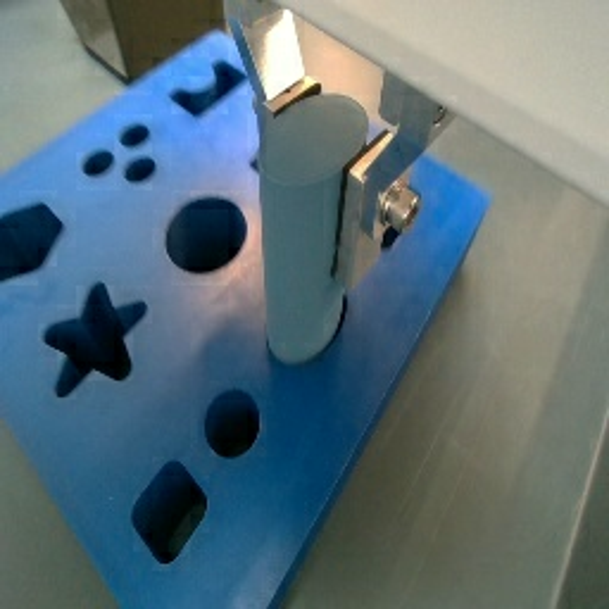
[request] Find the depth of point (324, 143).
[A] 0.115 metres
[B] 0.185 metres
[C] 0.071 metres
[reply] [A]
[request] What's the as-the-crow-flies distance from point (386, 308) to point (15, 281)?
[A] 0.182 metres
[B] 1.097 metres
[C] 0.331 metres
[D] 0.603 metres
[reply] [A]
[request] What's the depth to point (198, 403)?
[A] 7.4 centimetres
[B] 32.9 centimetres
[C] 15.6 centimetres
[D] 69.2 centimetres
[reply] [C]
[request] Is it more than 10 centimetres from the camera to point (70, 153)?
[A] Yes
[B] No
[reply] [A]
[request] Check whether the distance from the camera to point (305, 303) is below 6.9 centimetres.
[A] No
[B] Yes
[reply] [A]
